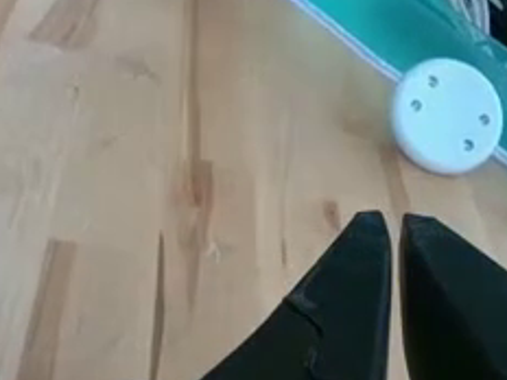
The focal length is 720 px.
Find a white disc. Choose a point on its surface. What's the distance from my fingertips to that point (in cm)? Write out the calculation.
Where the fingertips would meet: pixel (409, 252), depth ~ 10.9 cm
White disc: pixel (446, 110), depth ~ 41.8 cm
Ahead = object depth - fingertip depth = 41.8 - 10.9 = 30.9 cm
Right of the fingertips ~ 5.2 cm
Down from the fingertips ~ -3.0 cm
Straight-line distance = sqrt(ahead**2 + right**2 + down**2) = sqrt(30.9**2 + 5.2**2 + (-3.0)**2) = 31.5 cm
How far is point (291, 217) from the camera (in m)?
0.343
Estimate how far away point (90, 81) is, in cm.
36.1
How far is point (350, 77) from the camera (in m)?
0.462
